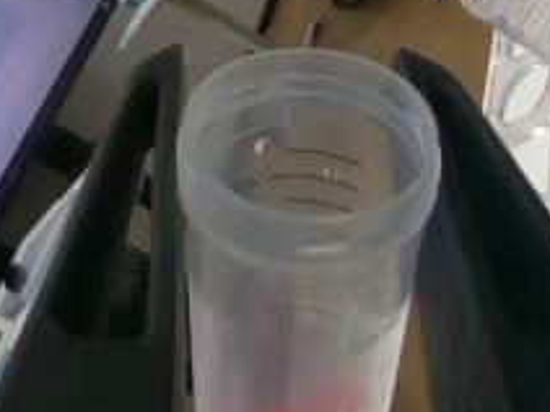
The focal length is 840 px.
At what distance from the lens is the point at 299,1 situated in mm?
4028

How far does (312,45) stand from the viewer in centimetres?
347.5

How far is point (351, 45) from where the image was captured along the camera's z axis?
3.048 m

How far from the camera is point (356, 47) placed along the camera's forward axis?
117.17 inches

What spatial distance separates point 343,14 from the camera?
10.876 feet
